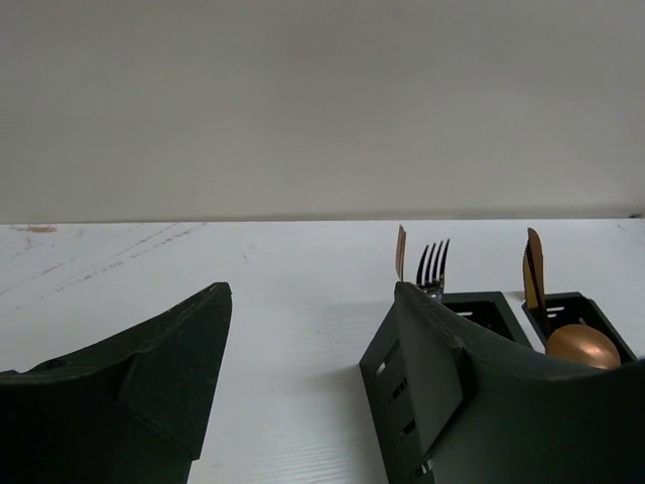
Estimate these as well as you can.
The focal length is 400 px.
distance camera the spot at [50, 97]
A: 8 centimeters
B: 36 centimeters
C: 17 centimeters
B

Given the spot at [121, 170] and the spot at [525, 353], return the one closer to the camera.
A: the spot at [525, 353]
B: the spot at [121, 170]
A

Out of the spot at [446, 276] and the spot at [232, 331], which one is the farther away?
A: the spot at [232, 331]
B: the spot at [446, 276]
B

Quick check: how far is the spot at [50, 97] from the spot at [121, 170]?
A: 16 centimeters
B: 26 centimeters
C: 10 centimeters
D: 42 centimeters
C

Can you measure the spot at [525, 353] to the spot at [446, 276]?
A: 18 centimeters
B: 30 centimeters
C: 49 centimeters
C

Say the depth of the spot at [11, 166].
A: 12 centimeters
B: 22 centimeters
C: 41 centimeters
C

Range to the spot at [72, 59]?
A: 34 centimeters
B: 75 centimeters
A

